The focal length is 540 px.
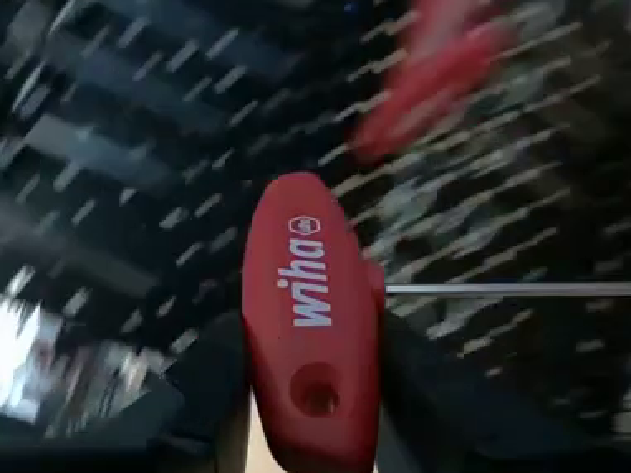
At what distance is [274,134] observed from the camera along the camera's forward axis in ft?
0.88

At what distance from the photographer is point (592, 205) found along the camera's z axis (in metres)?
0.34

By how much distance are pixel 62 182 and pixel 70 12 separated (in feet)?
0.25

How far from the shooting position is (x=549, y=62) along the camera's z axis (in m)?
0.33

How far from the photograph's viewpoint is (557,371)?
31.9 centimetres

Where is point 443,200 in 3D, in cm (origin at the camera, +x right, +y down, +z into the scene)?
(6.8, -1.9, 30.2)

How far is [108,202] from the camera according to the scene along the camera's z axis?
0.774ft

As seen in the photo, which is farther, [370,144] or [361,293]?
[370,144]

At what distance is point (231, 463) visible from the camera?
72 mm

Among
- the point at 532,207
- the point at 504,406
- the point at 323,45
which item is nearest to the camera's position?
the point at 504,406

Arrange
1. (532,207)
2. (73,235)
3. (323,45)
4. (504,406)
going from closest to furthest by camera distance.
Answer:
1. (504,406)
2. (73,235)
3. (323,45)
4. (532,207)

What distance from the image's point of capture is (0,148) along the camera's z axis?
21.8 cm

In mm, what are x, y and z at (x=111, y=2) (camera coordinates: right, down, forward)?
(-95, -109, 241)

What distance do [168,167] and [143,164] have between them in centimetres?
1.2

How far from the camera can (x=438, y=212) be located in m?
0.30

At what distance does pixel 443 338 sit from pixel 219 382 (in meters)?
0.24

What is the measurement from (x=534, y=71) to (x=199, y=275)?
22.9cm

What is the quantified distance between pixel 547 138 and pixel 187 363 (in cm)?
30.4

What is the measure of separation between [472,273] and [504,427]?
251mm

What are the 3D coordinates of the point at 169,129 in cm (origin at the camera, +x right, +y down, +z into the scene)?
(-7.0, -5.1, 25.0)

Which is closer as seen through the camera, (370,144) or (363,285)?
(363,285)

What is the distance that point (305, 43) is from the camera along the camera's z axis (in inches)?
10.99

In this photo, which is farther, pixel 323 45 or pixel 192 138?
pixel 323 45
